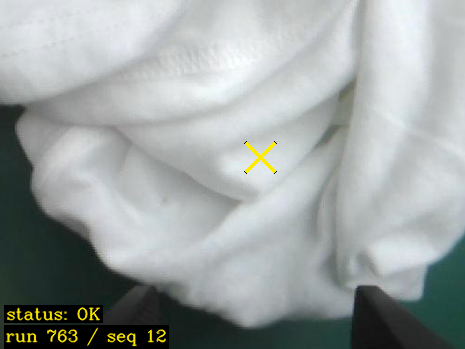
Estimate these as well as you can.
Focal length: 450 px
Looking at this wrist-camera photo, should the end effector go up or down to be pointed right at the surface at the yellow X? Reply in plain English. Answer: It has to go up to point at the surface at the yellow X.
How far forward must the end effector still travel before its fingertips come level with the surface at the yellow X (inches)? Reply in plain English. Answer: The surface at the yellow X is 1.5 in ahead.
